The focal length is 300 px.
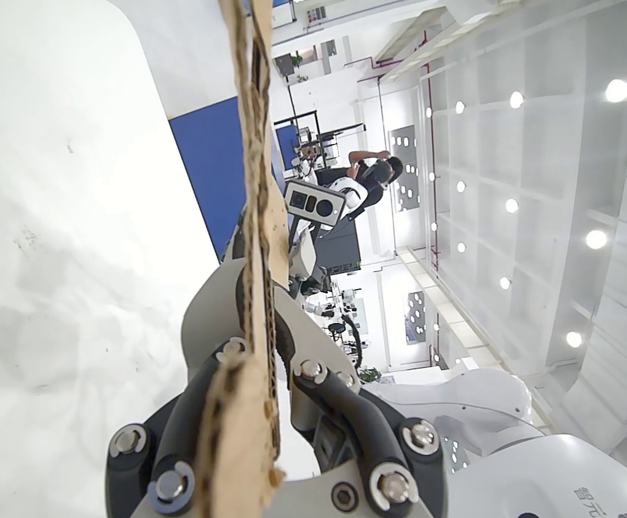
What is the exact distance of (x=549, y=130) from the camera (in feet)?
16.262

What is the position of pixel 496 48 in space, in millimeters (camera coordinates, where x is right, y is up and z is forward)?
(3273, 3763, 5700)

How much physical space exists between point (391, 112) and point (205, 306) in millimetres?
8635

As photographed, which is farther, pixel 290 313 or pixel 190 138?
pixel 190 138

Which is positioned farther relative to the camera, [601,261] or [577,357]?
[577,357]

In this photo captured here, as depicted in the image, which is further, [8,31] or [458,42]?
[458,42]

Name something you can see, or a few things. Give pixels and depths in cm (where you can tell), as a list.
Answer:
- carton (254, 113)
- table (21, 143): 26.0 cm

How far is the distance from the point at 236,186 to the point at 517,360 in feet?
24.103

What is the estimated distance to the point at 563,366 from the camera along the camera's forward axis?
5.559m

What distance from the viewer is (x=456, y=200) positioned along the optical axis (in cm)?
747.1

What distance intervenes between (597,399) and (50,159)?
7.104 meters

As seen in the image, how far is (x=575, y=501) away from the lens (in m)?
0.249

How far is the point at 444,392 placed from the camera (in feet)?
1.593

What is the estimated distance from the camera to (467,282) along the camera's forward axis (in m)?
7.632

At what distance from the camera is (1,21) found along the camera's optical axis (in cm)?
25.8

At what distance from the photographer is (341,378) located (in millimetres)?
88

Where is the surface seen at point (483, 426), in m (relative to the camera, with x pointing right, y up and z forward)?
(0.259, -0.252, 0.437)

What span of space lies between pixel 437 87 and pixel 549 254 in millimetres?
4686
